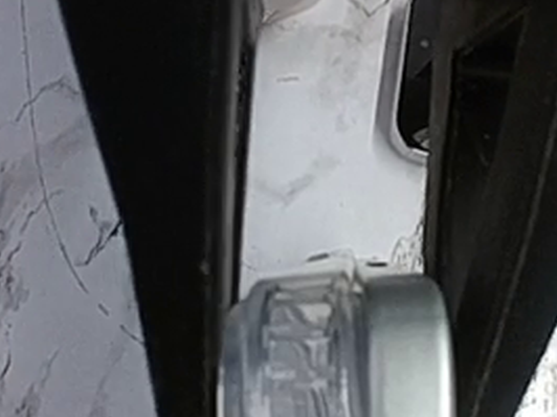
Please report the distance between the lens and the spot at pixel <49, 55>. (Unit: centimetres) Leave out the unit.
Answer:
25
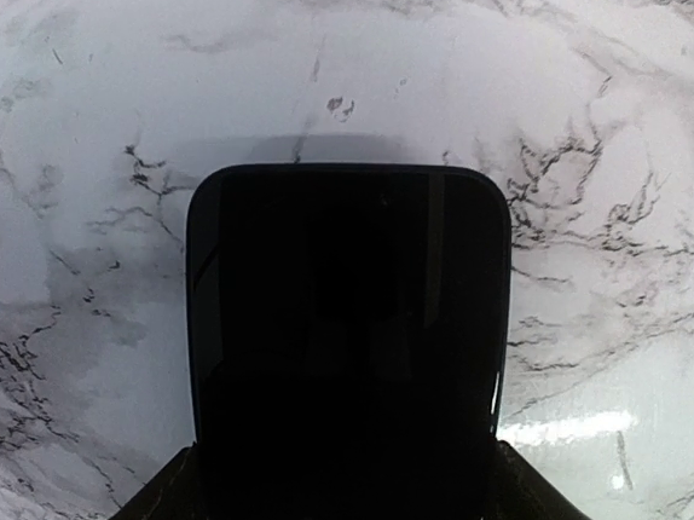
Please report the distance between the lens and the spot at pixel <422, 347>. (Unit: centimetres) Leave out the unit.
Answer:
9
